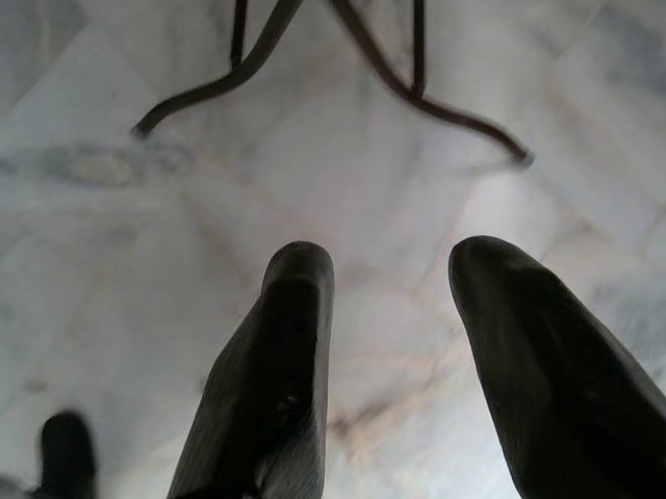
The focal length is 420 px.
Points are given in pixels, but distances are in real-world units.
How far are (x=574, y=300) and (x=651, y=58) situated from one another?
41.67 inches

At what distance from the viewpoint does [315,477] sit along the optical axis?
0.242ft

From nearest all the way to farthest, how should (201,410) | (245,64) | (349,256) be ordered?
(201,410) < (245,64) < (349,256)

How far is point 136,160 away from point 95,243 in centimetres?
15.3

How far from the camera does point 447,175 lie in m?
0.691

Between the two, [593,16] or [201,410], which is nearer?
[201,410]

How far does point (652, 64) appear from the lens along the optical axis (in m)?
0.836

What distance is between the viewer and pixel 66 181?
27.49 inches

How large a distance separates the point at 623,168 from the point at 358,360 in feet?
1.968

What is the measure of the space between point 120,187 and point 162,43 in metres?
0.305

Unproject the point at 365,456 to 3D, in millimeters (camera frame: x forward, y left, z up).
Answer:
(602, -55, -315)

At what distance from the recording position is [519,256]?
3.36 inches

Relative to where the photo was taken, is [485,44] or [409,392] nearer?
[409,392]

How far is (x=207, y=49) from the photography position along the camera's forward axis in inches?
30.59

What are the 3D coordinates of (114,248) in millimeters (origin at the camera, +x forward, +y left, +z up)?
(669, 344, -12)

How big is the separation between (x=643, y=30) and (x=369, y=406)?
92.9cm

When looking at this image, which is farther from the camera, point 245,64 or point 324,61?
point 324,61

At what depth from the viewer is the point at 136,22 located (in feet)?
2.653

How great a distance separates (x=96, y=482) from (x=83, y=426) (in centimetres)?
8.3

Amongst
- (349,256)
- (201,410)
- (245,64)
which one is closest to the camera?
(201,410)

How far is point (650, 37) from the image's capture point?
2.774ft

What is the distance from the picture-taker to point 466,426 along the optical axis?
60.9 cm

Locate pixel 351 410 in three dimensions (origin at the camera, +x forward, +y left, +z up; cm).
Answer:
(61.5, -3.4, -25.1)
